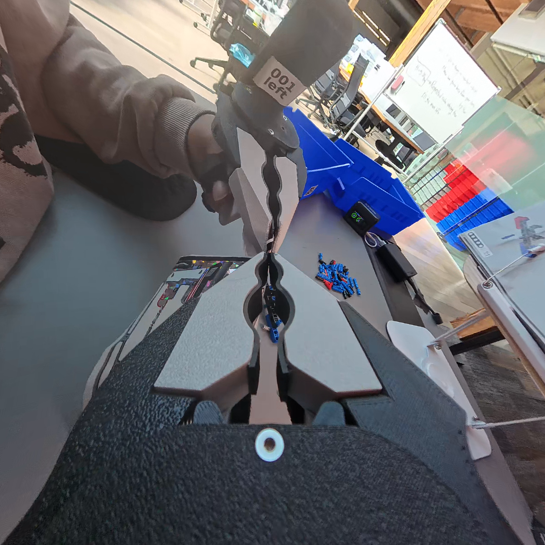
| depth of point (525, 388) (feet) | 8 |
| spatial distance point (506, 352) to point (519, 124) (feet) | 12 |
| true distance point (525, 388) to point (395, 406) (feet) | 12 |
